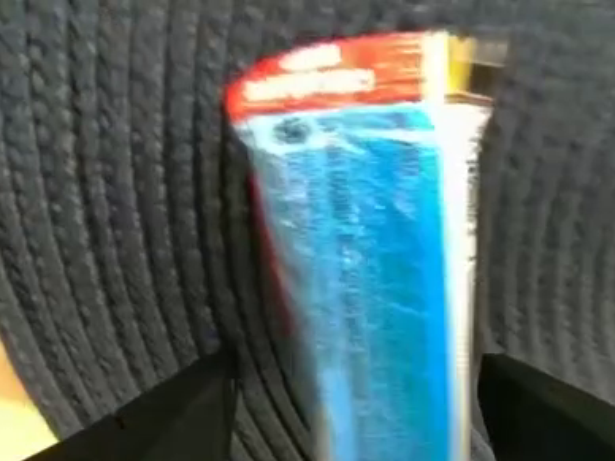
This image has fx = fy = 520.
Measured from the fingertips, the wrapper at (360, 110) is 6 centimeters away.
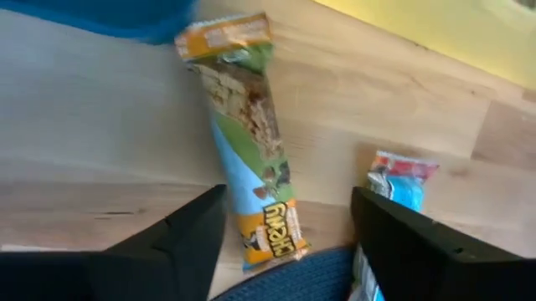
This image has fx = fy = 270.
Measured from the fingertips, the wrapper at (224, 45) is 7 centimeters away.
